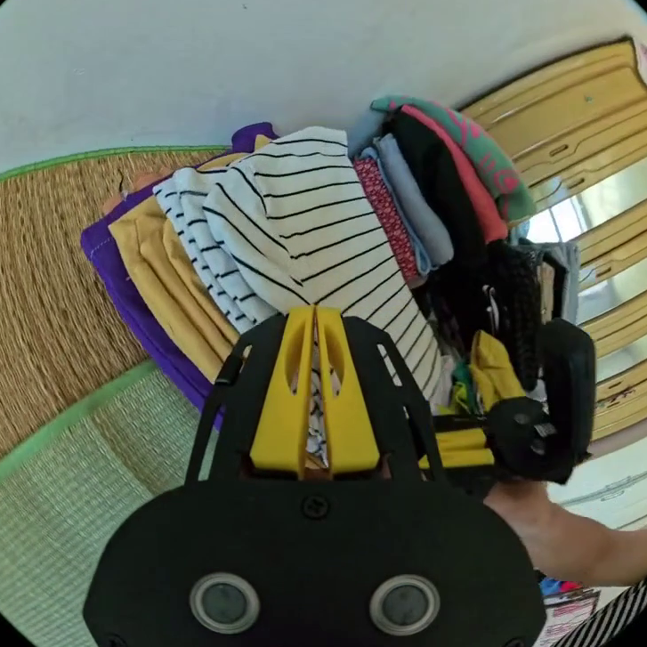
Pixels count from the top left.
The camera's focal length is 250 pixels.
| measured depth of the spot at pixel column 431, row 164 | 18.7 inches. |
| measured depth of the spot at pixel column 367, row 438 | 2.7 inches. |
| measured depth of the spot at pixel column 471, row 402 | 16.5 inches. |
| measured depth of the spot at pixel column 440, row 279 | 26.2 inches. |
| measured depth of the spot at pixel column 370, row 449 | 2.6 inches. |
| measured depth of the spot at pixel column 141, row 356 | 9.3 inches. |
